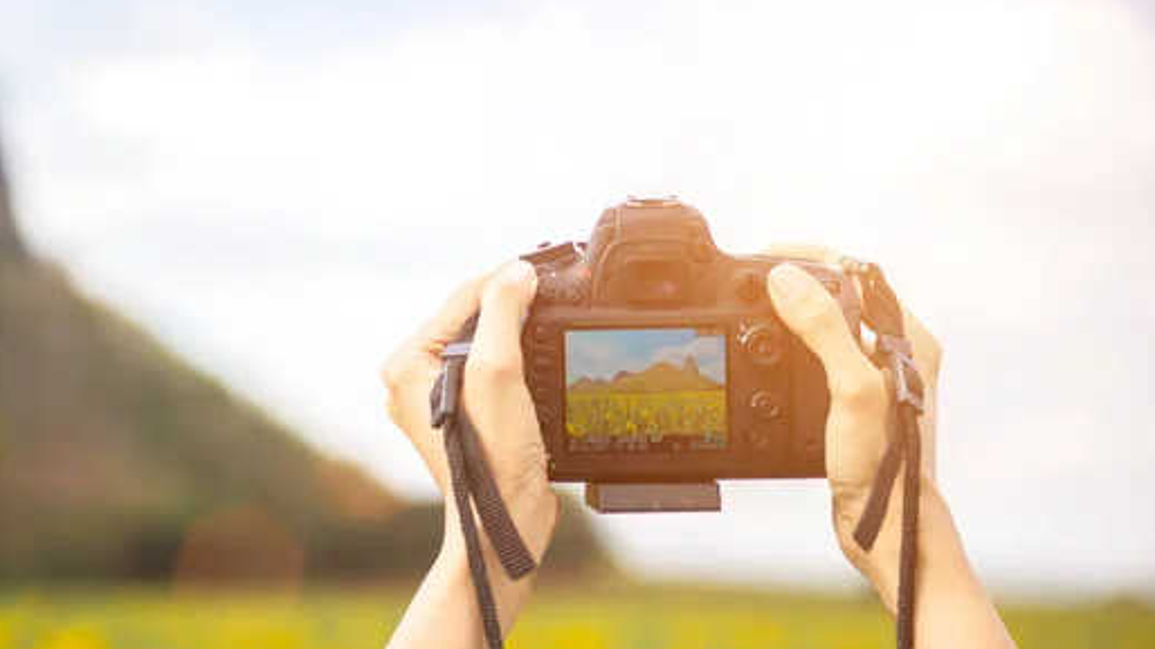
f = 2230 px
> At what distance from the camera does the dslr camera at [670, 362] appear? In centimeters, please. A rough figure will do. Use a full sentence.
The dslr camera at [670, 362] has a depth from the camera of 99 cm.
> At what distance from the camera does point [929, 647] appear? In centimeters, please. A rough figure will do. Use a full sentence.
Point [929, 647] has a depth from the camera of 85 cm.
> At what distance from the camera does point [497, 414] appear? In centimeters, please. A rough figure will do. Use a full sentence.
Point [497, 414] has a depth from the camera of 91 cm.
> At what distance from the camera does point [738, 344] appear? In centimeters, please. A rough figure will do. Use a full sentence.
Point [738, 344] has a depth from the camera of 99 cm.
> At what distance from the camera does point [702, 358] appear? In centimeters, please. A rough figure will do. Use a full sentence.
Point [702, 358] has a depth from the camera of 100 cm.
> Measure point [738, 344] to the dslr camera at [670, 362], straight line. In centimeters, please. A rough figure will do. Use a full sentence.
A string stretched from point [738, 344] to the dslr camera at [670, 362] would measure 3 cm.
